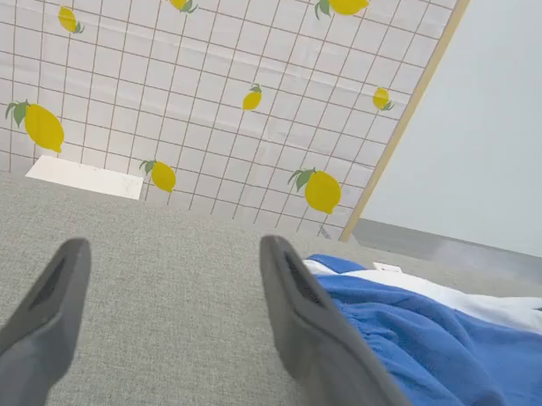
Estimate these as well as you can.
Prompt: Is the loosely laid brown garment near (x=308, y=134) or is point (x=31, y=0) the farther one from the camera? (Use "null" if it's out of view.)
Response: null

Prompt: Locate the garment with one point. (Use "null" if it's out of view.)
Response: (x=477, y=378)

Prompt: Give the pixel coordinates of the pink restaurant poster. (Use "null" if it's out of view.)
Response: null

